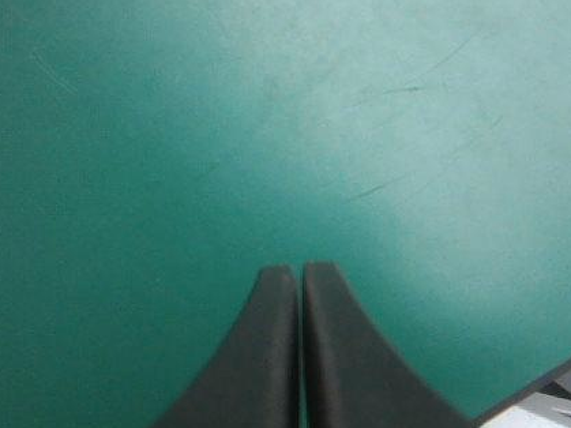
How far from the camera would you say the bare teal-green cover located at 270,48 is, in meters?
The depth is 0.21 meters.
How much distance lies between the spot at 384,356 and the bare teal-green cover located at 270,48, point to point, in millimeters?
Estimated: 137 millimeters.
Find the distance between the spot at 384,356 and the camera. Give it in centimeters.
Close to 9 centimeters.
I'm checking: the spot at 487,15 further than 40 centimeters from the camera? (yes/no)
no
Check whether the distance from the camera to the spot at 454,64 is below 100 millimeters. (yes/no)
no
